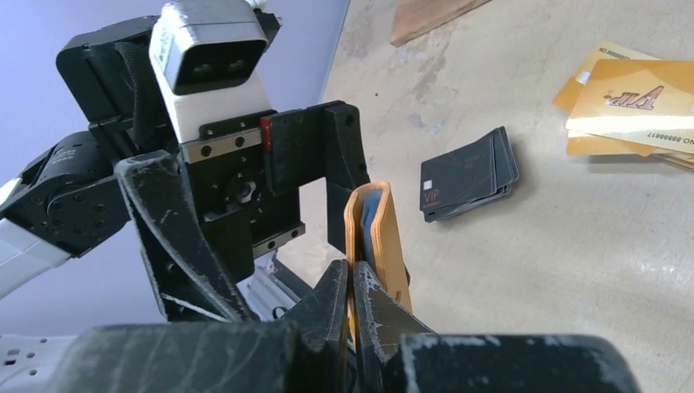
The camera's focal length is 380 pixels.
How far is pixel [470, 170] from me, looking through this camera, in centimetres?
about 34.1 centimetres
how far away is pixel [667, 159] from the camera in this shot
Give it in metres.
about 0.231 metres
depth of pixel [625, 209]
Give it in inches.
about 9.9 inches
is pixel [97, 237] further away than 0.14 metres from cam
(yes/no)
yes
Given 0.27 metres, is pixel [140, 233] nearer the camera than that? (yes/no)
yes
